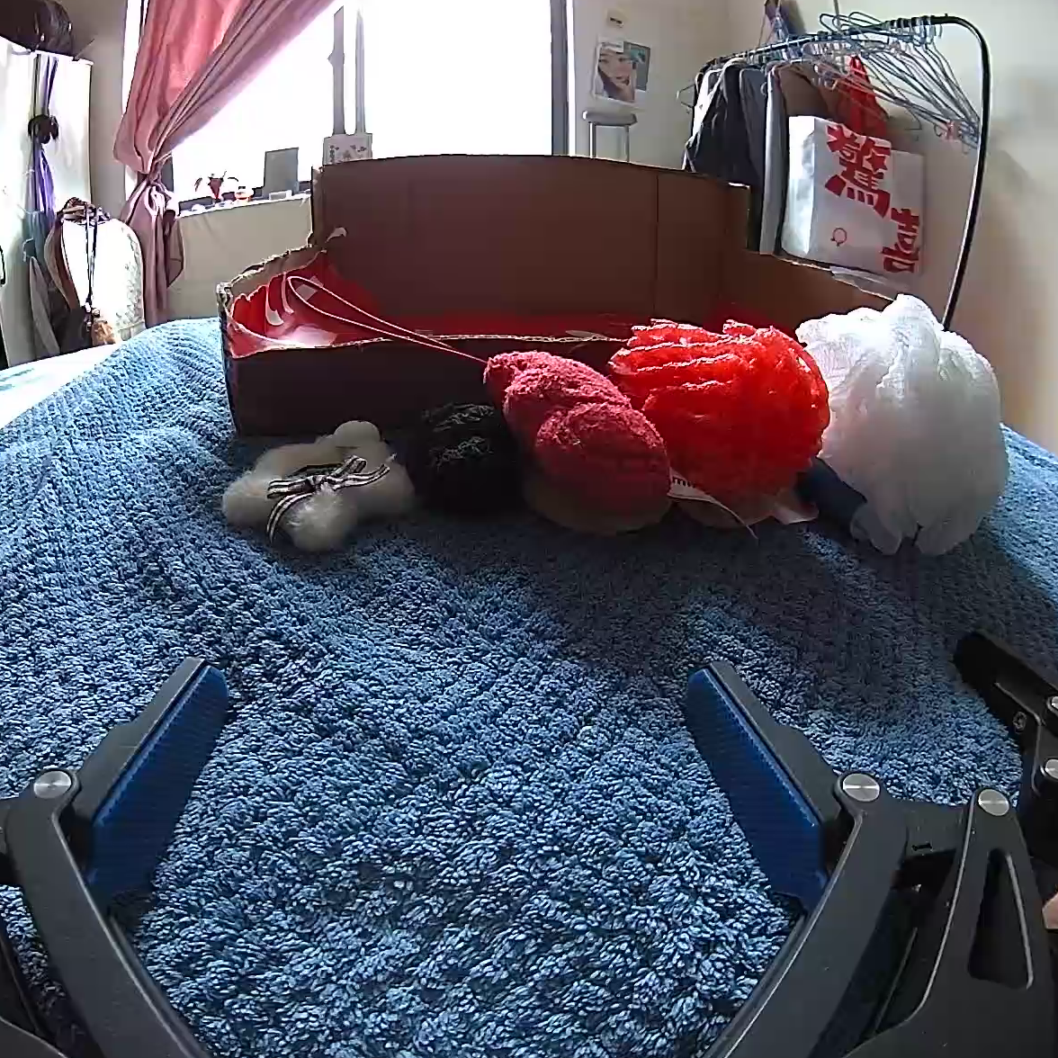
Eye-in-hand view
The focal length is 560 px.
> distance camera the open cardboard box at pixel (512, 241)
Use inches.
16.3 inches, roughly.
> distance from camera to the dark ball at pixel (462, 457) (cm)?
Roughly 17.3 centimetres.
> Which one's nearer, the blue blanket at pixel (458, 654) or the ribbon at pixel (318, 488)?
The blue blanket is closest.
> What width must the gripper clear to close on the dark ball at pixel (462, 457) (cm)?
About 3.9 centimetres, judging by the image.
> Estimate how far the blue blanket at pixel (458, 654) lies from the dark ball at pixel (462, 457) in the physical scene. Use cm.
It's about 6.8 centimetres.
